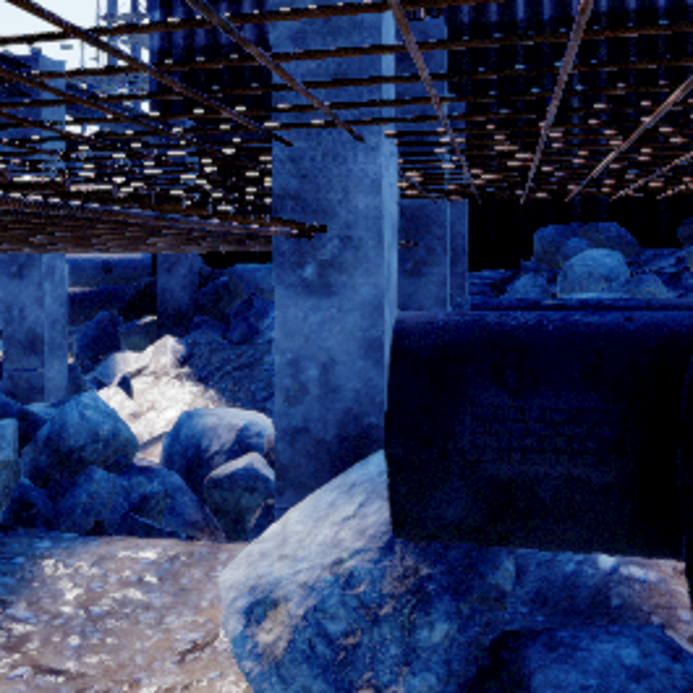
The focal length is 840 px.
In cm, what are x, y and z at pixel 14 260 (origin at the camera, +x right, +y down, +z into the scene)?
(-426, -113, 1027)

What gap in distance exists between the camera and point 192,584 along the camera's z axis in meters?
4.48

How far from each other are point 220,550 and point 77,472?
6.25 ft

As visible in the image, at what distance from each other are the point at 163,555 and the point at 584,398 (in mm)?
3333

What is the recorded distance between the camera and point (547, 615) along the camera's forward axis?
3.52 meters

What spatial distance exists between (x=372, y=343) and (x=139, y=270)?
14.1 meters

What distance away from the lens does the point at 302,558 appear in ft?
9.93

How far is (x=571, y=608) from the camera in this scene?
353 centimetres

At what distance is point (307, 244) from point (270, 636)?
2.22 meters

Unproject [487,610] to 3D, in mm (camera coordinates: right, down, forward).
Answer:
(433, 826, 2822)

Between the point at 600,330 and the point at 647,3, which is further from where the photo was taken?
the point at 647,3

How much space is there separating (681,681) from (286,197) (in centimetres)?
290

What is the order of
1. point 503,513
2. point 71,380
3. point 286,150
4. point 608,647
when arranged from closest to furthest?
point 503,513 < point 608,647 < point 286,150 < point 71,380

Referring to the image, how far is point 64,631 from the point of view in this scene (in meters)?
3.90

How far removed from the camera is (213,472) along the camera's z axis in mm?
6927

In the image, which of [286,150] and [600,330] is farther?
[286,150]

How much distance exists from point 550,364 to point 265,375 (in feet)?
33.3

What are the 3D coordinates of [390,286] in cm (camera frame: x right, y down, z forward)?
(23, -36, 474)

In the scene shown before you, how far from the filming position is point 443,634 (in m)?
2.76

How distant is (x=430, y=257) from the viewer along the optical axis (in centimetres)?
935

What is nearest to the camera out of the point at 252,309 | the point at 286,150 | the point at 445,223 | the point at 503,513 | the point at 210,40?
the point at 503,513

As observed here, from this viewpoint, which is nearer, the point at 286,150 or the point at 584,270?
the point at 286,150

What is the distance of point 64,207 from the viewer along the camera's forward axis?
6.17ft
